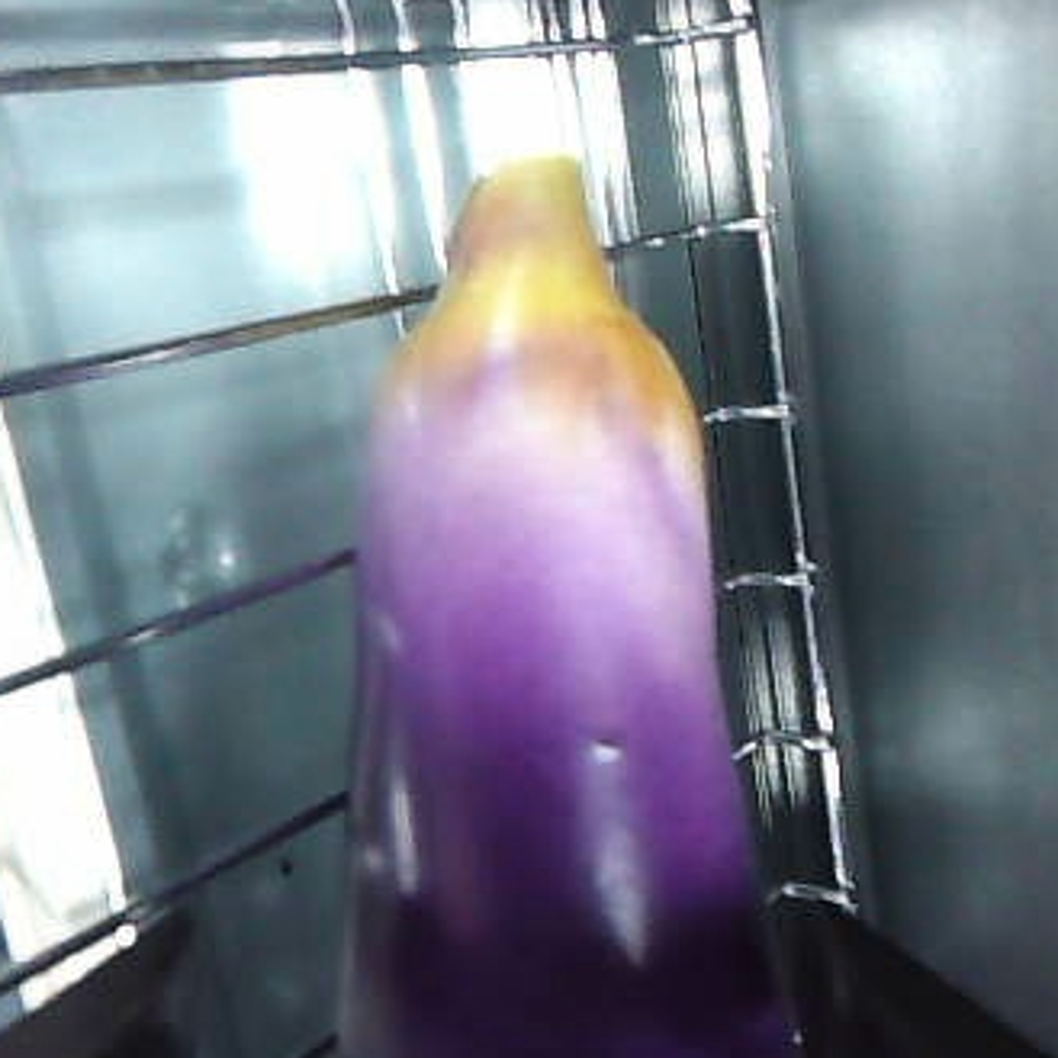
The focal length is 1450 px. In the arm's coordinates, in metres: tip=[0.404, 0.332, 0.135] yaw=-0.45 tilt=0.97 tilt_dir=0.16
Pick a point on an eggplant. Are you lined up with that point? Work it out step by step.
Eggplant: at (538, 808)
Spot straight below the gripper: (509, 954)
Offset right in the picture: about -0.013 m (measured in the arm's xy plane; from this camera angle, the point appears right of the landing spot)
Offset up in the picture: about 0.013 m
Picture right, in the arm's axes = (cos(yaw), sin(yaw)) = (cos(-0.45), sin(-0.45)) = (0.900, -0.435)
Picture up, in the arm's axes = (-sin(yaw), cos(yaw)) = (0.435, 0.900)
Move = offset right * picture right + offset up * picture up = -0.013 * (0.900, -0.435) + 0.013 * (0.435, 0.900) = (-0.006, 0.017) m
Goal = tip + move = (0.404, 0.332) + (-0.006, 0.017) = (0.398, 0.349) m
Distance to move = sqrt((-0.006)^2 + 0.017^2) = 0.018 m
Lined up (within 0.02 m)? 0.018 < 0.02, so yes
